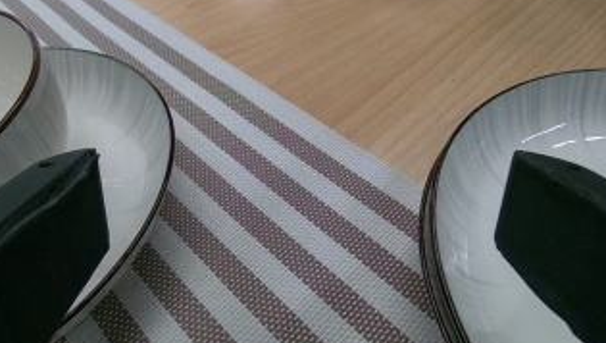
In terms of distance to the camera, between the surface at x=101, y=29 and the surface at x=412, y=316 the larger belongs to the surface at x=101, y=29.
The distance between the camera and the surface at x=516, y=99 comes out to 176 millimetres.
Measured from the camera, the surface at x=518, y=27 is 274 millimetres away.
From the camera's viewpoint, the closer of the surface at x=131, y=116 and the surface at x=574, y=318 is the surface at x=574, y=318.
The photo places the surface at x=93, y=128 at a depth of 209 millimetres.
